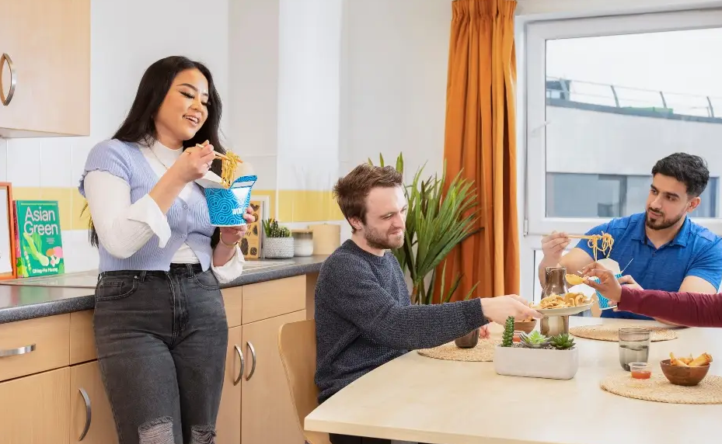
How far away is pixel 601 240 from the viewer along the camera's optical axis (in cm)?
333

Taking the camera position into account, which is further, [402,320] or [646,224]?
[646,224]

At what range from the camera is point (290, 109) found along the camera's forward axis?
4.62m

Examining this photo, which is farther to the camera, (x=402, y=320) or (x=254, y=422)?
(x=254, y=422)

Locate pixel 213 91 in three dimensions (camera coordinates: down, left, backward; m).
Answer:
(-0.39, 0.44, -2.58)

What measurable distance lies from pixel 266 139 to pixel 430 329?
8.47 feet

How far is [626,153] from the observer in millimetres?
4788

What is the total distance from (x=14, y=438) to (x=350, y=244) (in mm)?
1035

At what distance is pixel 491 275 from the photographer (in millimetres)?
4777

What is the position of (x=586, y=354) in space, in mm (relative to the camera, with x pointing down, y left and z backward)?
(372, -633, -2367)

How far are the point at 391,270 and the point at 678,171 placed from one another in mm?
1263

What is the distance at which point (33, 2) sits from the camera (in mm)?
2793

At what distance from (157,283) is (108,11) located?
5.81 feet

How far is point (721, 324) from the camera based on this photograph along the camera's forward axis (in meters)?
2.48

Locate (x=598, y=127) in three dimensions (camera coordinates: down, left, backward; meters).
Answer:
(-0.54, -1.36, -4.85)

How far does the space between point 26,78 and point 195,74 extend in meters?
0.67

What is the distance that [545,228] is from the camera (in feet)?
16.2

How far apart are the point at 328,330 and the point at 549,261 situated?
927 mm

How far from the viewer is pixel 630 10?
4.66 m

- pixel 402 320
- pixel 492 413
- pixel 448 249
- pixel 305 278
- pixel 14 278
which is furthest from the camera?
pixel 448 249

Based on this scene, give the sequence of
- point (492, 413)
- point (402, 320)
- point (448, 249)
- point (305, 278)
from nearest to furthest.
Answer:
point (492, 413) < point (402, 320) < point (305, 278) < point (448, 249)

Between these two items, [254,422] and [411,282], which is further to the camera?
[411,282]

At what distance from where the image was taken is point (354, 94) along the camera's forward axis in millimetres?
5213
